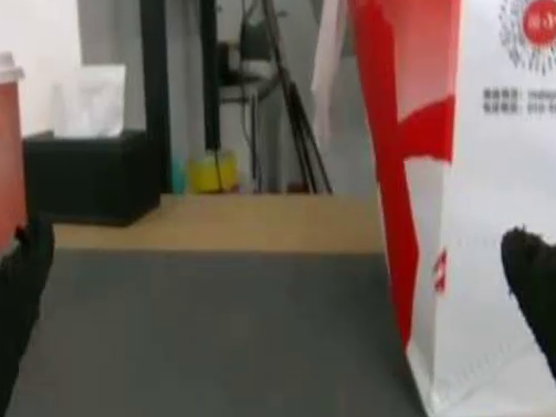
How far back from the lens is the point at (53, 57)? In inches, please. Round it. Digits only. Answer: 37
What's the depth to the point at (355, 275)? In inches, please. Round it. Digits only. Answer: 24
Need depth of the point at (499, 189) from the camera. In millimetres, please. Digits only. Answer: 340
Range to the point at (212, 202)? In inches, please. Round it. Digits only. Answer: 35
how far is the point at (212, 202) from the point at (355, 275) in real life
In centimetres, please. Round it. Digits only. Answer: 35
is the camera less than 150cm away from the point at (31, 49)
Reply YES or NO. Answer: YES
